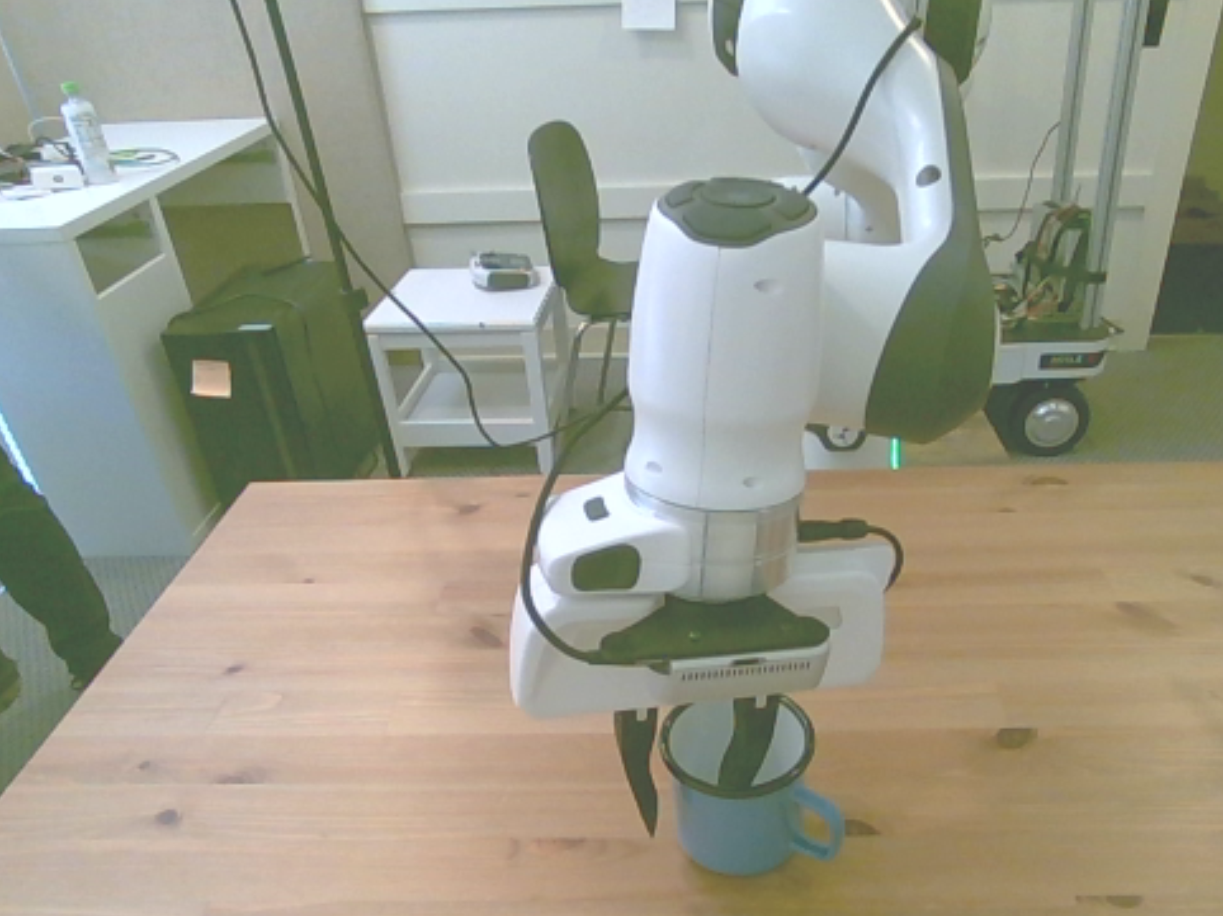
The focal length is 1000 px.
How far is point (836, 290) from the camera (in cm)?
48.7
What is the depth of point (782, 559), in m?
0.481
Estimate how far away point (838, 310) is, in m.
0.485
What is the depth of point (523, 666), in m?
0.489
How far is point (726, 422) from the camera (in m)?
0.431
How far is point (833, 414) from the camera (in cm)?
51.7
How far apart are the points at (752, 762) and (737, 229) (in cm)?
29.8
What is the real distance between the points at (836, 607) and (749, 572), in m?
0.076
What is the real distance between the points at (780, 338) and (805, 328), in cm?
1.6
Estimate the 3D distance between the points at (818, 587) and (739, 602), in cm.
4.7
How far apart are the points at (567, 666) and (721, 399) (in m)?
0.161
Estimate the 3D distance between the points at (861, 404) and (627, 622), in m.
0.161
